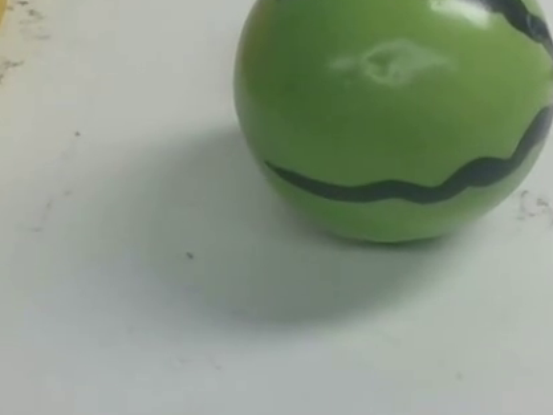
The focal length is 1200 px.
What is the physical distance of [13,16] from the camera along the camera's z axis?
390 millimetres

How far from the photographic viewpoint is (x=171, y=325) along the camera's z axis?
0.952ft

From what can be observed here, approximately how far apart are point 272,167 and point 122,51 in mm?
113

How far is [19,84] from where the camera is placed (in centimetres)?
36.3

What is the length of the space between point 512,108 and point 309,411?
0.264ft

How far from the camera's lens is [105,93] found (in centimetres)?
35.8

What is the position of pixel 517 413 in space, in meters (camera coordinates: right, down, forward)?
(0.053, 0.045, 0.269)

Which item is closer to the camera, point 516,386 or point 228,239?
point 516,386

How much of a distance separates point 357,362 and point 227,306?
36mm

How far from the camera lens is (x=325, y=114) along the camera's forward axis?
10.30 inches

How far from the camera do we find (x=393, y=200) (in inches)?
10.71

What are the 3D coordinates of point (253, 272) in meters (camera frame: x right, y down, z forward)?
(-0.006, 0.016, 0.302)

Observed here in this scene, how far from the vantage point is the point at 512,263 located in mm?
302

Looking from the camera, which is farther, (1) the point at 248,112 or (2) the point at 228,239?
(2) the point at 228,239

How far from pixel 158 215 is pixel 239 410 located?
0.068m

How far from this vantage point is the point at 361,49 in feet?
0.844

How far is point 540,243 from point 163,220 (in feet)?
0.317

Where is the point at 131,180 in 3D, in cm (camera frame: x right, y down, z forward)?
(-4.0, -0.7, 32.8)

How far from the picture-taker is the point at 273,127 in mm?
271

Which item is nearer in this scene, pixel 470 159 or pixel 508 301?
pixel 470 159

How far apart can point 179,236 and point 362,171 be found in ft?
0.215
